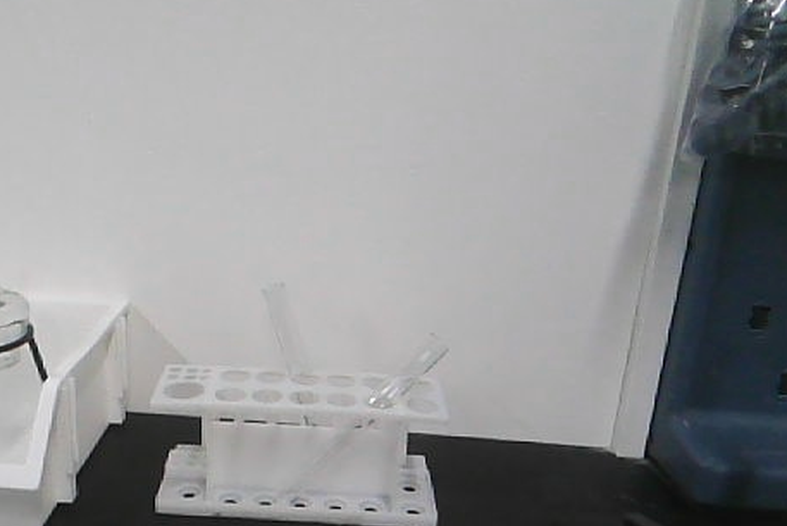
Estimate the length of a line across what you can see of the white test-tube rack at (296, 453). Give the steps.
True size ≈ 11.0 cm
Endpoints: (293, 519), (301, 375)
Size in the image = sqrt((301 - 293)^2 + (519 - 375)^2) = 144 px
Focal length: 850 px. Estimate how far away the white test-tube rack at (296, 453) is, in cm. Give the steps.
Distance = focal length * true size / size in the image = 850 * 11.0 / 144 = 64.9 cm
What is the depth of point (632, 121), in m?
0.663
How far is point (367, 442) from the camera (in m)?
0.644
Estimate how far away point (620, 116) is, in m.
0.663
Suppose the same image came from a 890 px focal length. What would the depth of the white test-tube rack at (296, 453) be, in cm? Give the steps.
Distance = focal length * true size / size in the image = 890 * 11.0 / 144 = 68.0 cm
